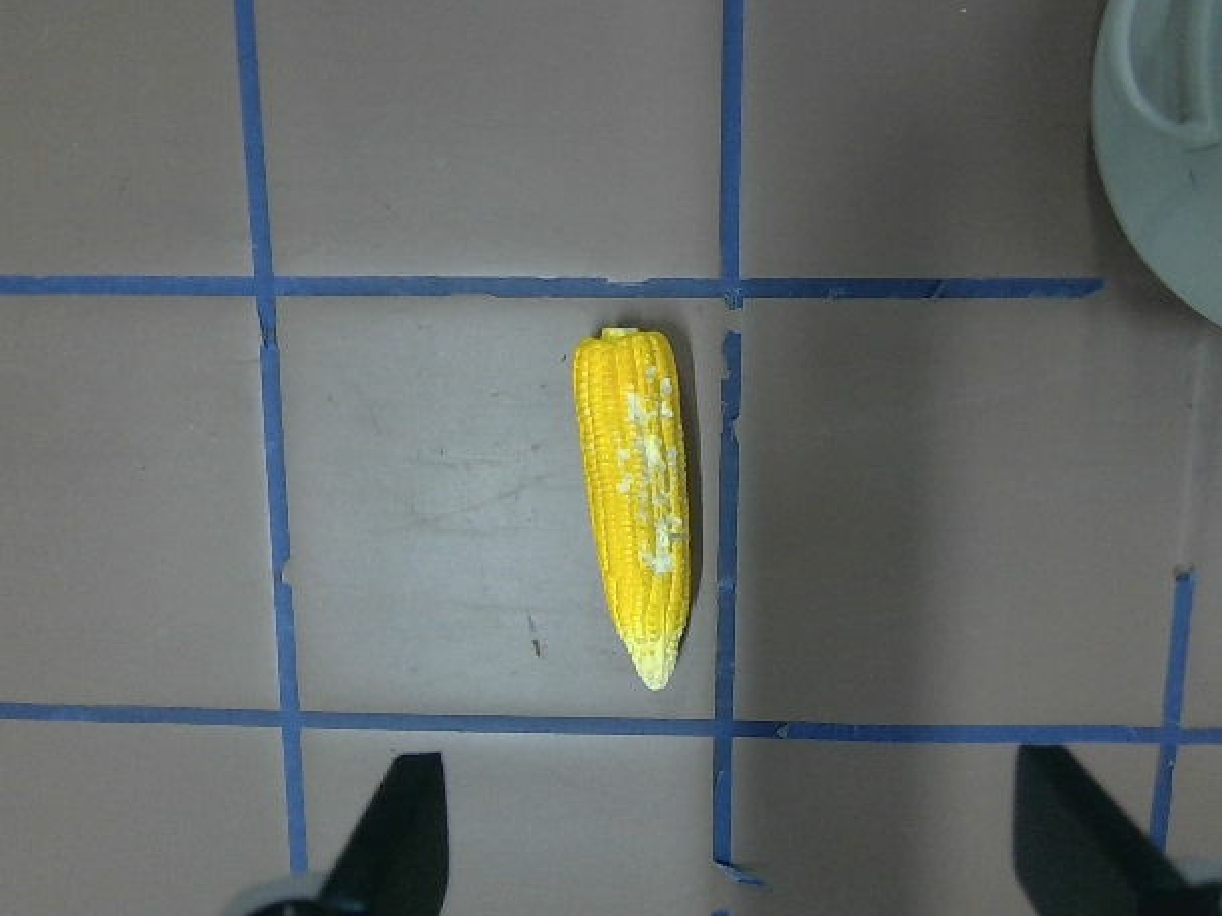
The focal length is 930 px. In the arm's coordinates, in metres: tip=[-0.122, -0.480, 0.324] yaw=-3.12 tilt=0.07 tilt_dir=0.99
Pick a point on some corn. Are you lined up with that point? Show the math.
Corn: at (625, 371)
Going straight down, the gripper lands at: (699, 441)
Gap right in the image ≈ -0.036 m
Gap up in the image ≈ 0.040 m
Image right, in the arm's axes = (cos(yaw), sin(yaw)) = (cos(-3.12), sin(-3.12)) = (-1.000, -0.022)
Image up, in the arm's axes = (-sin(yaw), cos(yaw)) = (0.022, -1.000)
Move = gap right · image right + gap up · image up = -0.036 · (-1.000, -0.022) + 0.040 · (0.022, -1.000) = (0.037, -0.039) m
Goal = tip + move = (-0.122, -0.480) + (0.037, -0.039) = (-0.085, -0.519) m
Distance to move = √(0.037² + (-0.039)²) = 0.054 m
Lined up (within 0.02 m)? 0.054 ≥ 0.02, so no
